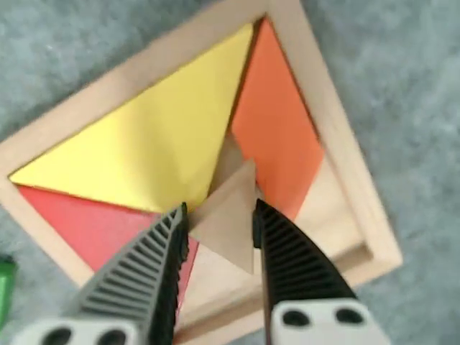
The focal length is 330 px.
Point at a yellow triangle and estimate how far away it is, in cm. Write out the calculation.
Location: (146, 157)
Edge pixels: (130, 101), (196, 205)
Span in the image = √((196 - 130)² + (205 - 101)²) = 123 px
True span ≈ 4.5 cm
Depth = focal length · true span / span in the image = 330 · 4.5 / 123 = 12.1 cm
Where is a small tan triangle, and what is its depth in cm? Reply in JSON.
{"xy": [221, 223], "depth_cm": 11.9}
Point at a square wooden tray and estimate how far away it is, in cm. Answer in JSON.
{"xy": [342, 215], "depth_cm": 12.6}
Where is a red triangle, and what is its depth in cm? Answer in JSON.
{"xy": [95, 228], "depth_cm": 12.8}
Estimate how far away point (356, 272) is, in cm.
12.9
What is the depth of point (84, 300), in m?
0.080
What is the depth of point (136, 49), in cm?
10.6
